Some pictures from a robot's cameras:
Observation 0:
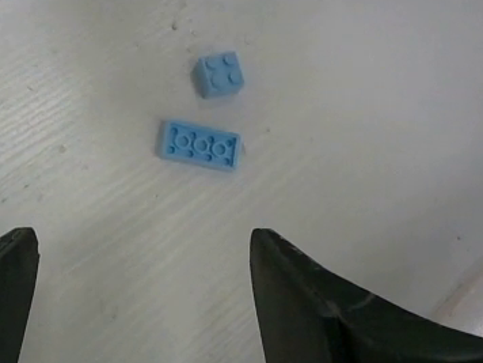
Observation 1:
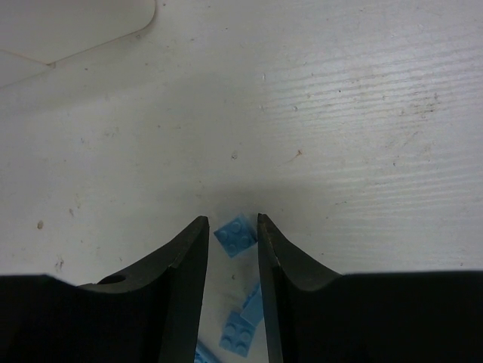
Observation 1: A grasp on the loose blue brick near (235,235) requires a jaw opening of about nineteen millimetres.
